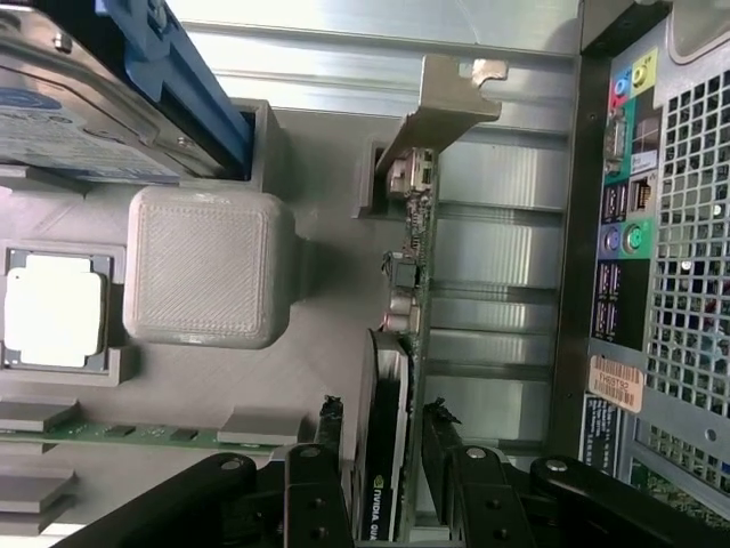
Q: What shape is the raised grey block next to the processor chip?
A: It is roughly a square with rounded corners.
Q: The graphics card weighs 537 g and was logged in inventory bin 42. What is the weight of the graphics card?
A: The graphics card weighs 537 g.
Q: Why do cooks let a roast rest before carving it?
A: Resting helps the meat hold on to its juices when it is sliced.
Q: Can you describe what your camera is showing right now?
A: My gripper is around an NVIDIA graphics card standing upright in a grey fixture, with a processor chip, a hard drive and a memory module nearby and a computer case on the right.
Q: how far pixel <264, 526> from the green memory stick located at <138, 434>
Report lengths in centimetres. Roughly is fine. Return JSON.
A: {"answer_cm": 14}
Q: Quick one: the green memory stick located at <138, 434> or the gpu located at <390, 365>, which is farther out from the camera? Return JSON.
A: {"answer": "green memory stick"}
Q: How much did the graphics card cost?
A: I can't tell its price from here.
